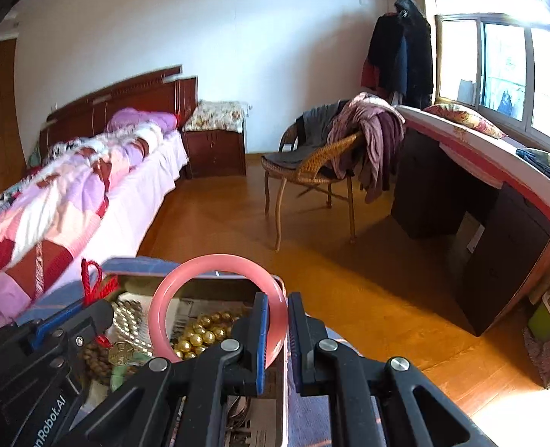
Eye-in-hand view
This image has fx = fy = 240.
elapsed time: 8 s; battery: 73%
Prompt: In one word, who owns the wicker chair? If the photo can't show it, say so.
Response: Unknown

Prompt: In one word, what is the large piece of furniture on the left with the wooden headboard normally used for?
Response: Sleeping

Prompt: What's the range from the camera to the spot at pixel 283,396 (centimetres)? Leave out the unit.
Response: 11.6

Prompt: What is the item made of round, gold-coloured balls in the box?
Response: A string of beads

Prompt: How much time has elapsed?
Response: The elapsed time is 8 s.

